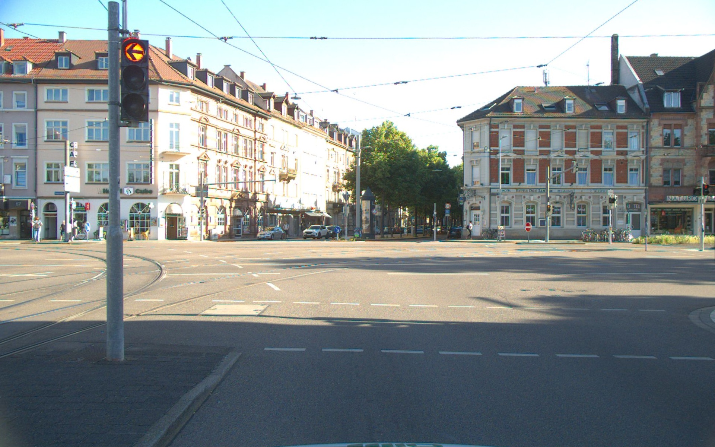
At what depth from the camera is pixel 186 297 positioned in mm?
10992

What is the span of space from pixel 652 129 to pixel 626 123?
2640 mm

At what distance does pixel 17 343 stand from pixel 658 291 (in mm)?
12303

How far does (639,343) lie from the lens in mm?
7790

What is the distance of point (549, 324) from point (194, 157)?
55.0 meters

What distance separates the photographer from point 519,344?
299 inches

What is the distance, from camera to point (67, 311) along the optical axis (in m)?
9.40

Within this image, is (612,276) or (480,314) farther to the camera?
(612,276)

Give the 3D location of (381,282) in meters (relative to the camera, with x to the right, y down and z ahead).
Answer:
(0.45, 1.44, 14.44)

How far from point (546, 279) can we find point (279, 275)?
272 inches

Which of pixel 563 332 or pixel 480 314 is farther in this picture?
pixel 480 314

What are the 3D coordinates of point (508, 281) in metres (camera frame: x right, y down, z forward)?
(3.62, 1.47, 15.02)

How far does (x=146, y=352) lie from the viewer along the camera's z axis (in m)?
6.61

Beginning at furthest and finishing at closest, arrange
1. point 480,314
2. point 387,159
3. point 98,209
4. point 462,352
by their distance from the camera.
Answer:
point 387,159 > point 98,209 > point 480,314 > point 462,352

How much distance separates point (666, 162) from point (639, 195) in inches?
161

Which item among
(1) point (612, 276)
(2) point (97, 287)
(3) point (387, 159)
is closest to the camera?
(2) point (97, 287)

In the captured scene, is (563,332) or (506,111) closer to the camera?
(563,332)

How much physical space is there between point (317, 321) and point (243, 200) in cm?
6241

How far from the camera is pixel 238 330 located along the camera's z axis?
7.97m

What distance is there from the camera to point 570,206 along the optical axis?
58.0 m

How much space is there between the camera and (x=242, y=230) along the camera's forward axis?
2730 inches

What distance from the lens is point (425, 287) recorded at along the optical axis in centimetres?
1350

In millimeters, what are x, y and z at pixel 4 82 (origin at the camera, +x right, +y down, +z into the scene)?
(-33584, -12214, 56321)
